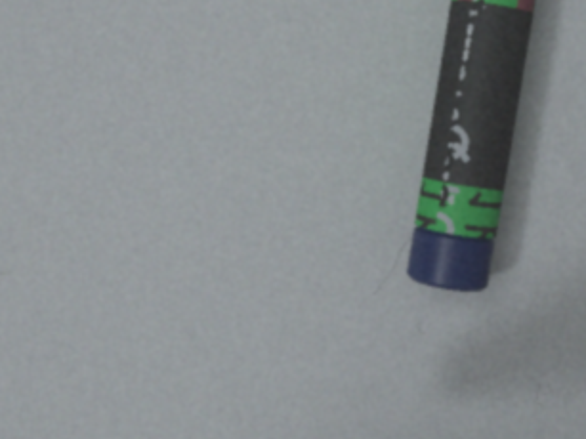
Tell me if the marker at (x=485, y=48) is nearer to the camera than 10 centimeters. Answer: Nope
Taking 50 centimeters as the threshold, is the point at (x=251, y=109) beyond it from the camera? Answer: Nope
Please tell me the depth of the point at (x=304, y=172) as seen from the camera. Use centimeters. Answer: I'd estimate 22.5 centimeters.
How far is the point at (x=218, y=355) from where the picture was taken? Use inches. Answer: 9.0 inches or so.
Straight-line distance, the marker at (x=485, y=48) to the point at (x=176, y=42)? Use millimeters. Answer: I'd say 59 millimeters.
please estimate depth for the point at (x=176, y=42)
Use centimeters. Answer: 22.1 centimeters from the camera.
